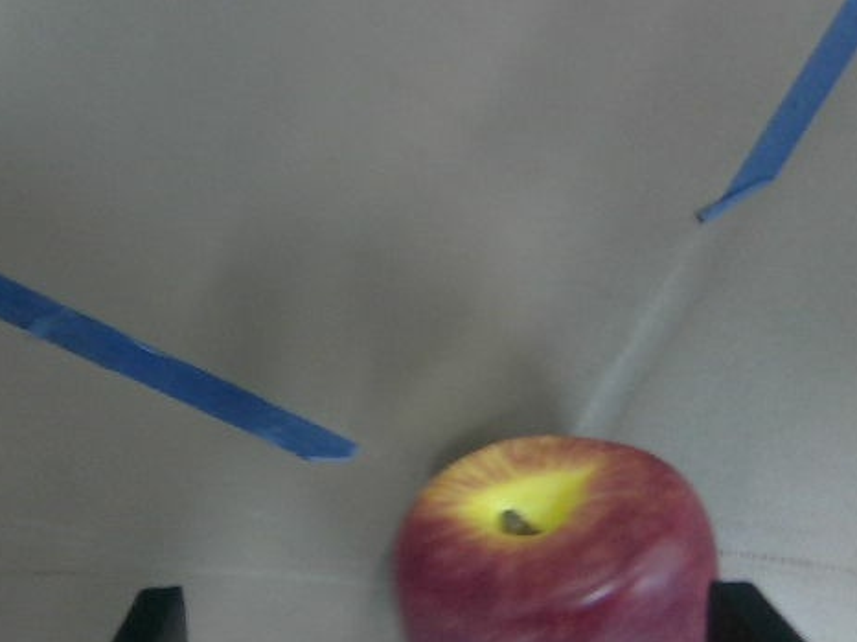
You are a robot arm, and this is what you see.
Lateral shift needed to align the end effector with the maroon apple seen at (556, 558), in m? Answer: right 0.03 m
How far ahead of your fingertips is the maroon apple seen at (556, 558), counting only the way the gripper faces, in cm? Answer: 3 cm
